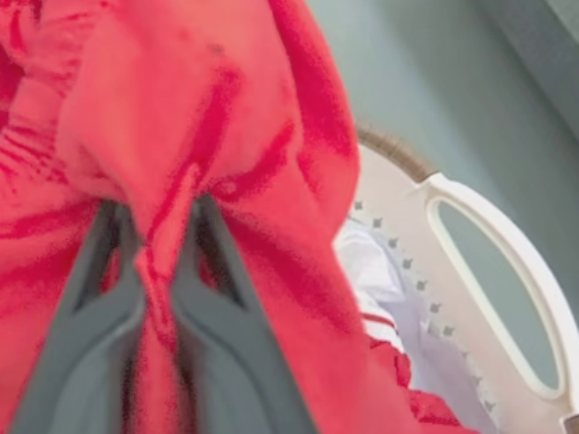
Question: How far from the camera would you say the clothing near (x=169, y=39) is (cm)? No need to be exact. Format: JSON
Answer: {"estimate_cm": 10}

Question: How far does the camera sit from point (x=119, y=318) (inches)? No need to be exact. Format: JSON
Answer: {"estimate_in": 3}

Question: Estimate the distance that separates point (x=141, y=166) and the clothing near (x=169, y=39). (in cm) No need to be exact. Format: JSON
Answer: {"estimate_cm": 2}

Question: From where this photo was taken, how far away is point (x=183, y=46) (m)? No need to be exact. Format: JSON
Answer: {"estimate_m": 0.10}

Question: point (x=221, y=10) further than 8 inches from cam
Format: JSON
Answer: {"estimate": false}

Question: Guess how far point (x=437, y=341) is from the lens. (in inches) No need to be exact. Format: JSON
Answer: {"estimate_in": 14}

